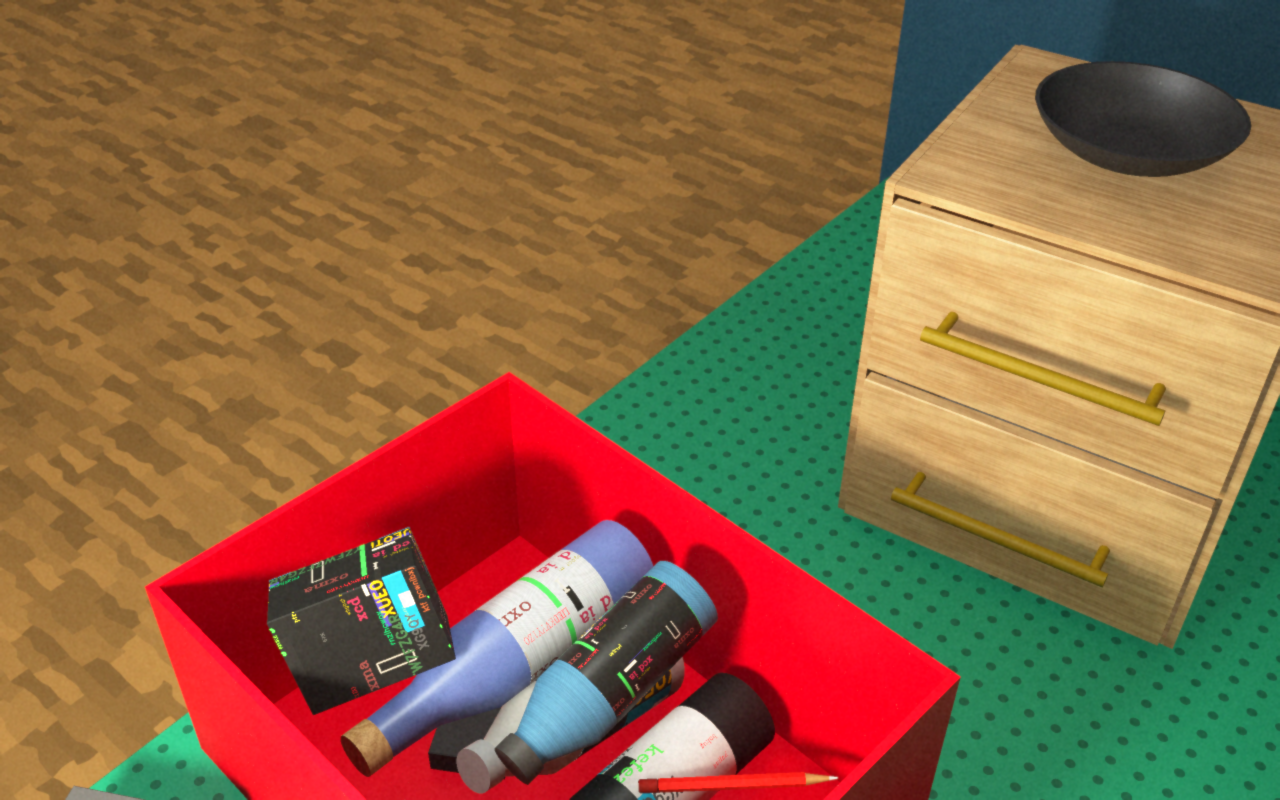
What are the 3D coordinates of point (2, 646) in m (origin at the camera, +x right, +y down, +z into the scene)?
(-0.854, 0.330, 1.769)

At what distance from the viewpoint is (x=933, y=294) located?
930mm

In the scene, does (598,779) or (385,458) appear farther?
(385,458)

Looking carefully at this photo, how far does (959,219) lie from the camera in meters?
0.894

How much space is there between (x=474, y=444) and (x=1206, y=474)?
51.5cm

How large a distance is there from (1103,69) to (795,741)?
542 millimetres

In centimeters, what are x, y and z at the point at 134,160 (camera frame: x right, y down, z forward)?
(-105.0, -49.7, 274.2)

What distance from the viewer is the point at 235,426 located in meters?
2.111

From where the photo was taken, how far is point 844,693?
856 mm

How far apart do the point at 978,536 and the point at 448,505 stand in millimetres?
412

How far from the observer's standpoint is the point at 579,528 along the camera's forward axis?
3.306 ft

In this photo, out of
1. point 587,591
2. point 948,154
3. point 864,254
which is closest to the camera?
point 587,591

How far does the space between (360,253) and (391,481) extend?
1625mm

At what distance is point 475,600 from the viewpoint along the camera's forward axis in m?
1.033

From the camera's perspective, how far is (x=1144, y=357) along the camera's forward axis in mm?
866

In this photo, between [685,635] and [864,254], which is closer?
[685,635]

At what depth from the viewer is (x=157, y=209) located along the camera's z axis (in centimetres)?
259.9

